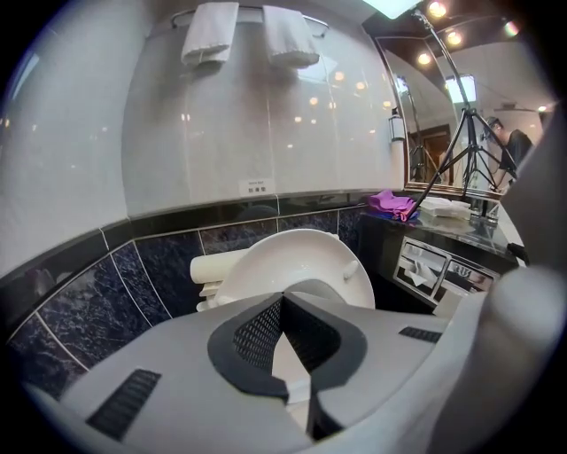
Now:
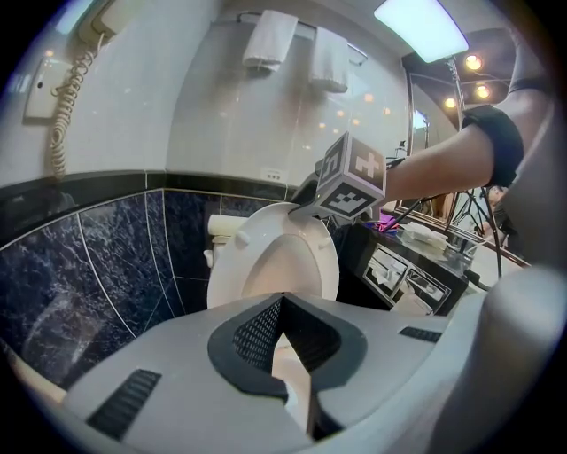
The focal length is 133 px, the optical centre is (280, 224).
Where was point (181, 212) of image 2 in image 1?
[160, 261]
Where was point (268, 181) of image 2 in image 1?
[252, 196]
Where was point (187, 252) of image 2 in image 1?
[183, 303]
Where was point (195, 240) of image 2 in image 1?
[187, 288]
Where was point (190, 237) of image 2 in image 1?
[181, 286]
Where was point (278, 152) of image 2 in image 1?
[255, 156]
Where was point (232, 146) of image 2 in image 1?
[195, 166]
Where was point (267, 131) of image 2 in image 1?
[234, 134]
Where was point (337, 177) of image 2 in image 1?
moved
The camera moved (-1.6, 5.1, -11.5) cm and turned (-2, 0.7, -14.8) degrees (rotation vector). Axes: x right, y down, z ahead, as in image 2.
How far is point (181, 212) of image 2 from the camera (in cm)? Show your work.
Same point in image 1: (160, 261)
Lens distortion: too large to triangulate
Estimated depth ≈ 44.2 cm
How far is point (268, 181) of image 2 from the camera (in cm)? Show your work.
Same point in image 1: (252, 196)
Lens distortion: small
Corrected for the turn = (252, 196) rotated by (2, -0.7, 14.8) degrees = (259, 185)
Parallax in x = 259 − 268 = -9 px, too small to triangulate
Estimated depth ≈ 48.0 cm
